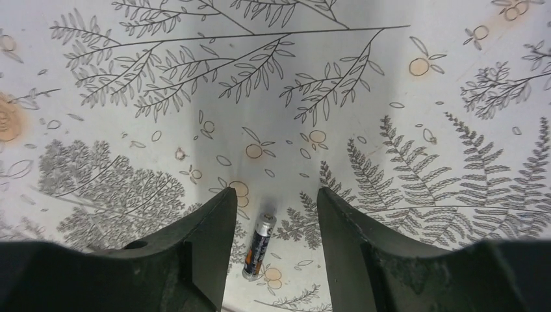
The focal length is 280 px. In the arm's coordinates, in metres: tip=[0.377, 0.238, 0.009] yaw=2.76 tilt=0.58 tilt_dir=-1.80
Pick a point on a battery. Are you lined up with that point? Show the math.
Battery: pixel (264, 225)
Spot straight below the gripper: (277, 189)
Error right in the picture ≈ -0.007 m
Error up in the picture ≈ -0.022 m
Picture right, in the arm's axes = (cos(yaw), sin(yaw)) = (cos(2.76), sin(2.76)) = (-0.928, 0.372)
Picture up, in the arm's axes = (-sin(yaw), cos(yaw)) = (-0.372, -0.928)
Move = error right * picture right + error up * picture up = -0.007 * (-0.928, 0.372) + (-0.022) * (-0.372, -0.928) = (0.015, 0.018) m
New position = tip + move = (0.377, 0.238) + (0.015, 0.018) = (0.392, 0.256) m
Length of the move = sqrt(0.015^2 + 0.018^2) = 0.023 m
Lined up (within 0.02 m)? 0.023 >= 0.02, so no
